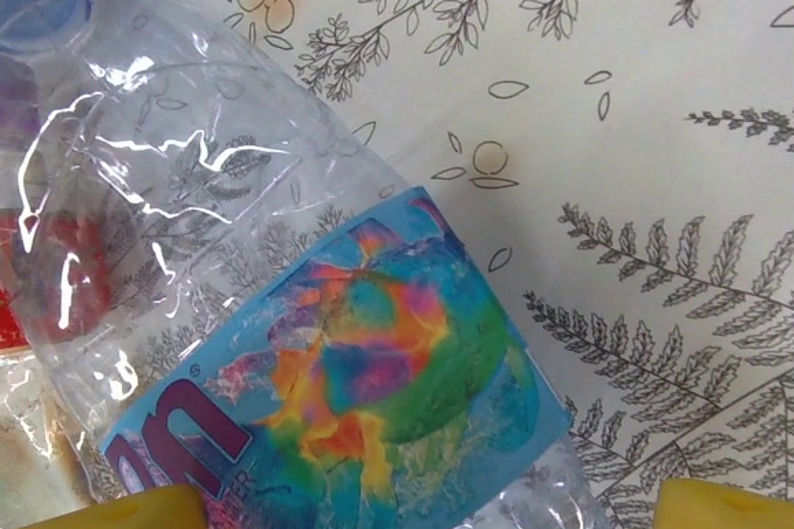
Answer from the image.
Measuring horizontal pixel position from the image's left edge, is the blue multicoloured label at (338, 374) farther from that edge than the red-labelled bottle at (8, 299)?
Yes.
If the photo were cut vertically halfway between the red-labelled bottle at (8, 299) and the blue multicoloured label at (338, 374), would the red-labelled bottle at (8, 299) be on the right or left piece?
Left.
Were the two exactly the same model, which would appear tinier in this gripper's view, the blue multicoloured label at (338, 374) or the red-labelled bottle at (8, 299)?
The red-labelled bottle.
If a sonar at the camera pinged, whose echo would come back last, the red-labelled bottle at (8, 299) or the blue multicoloured label at (338, 374)?
The red-labelled bottle.
